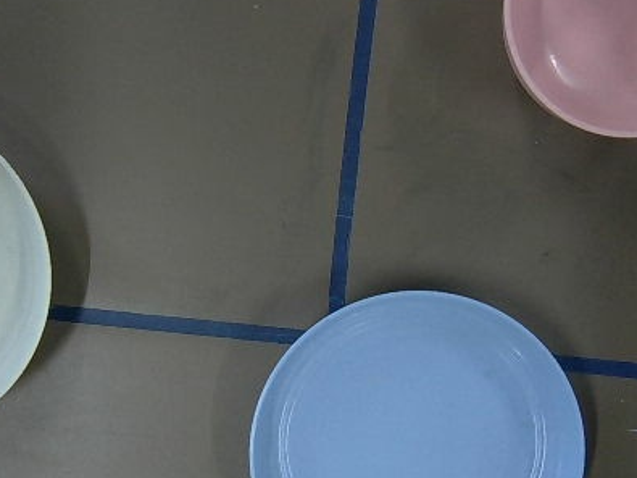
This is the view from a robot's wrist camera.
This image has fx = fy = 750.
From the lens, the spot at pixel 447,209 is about forty-six centimetres away.
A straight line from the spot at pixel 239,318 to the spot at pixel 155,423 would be nine centimetres long.
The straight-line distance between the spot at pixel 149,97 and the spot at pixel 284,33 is nine centimetres.
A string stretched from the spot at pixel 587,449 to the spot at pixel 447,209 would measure eighteen centimetres.
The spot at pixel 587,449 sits forty-seven centimetres from the camera.
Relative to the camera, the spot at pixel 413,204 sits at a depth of forty-six centimetres.
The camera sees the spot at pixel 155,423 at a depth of forty-six centimetres.
